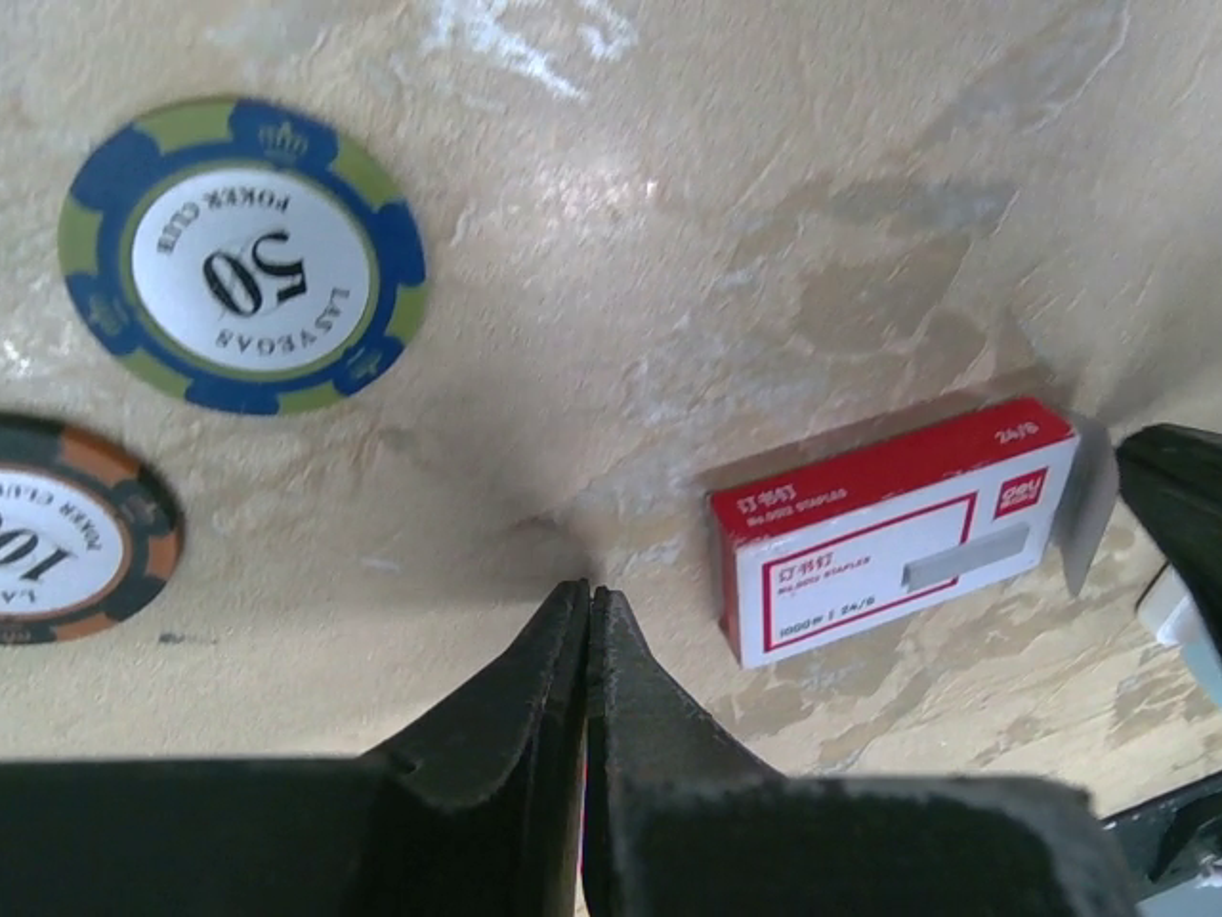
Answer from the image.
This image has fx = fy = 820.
Which is closer: the red-and-white box, the poker chip at (x=243, y=258)? Reply in plain English. -> The poker chip is the nearer one.
Let me know the length of the red-and-white box. [cm] Reply in plain English. -> Estimated 6.9 centimetres.
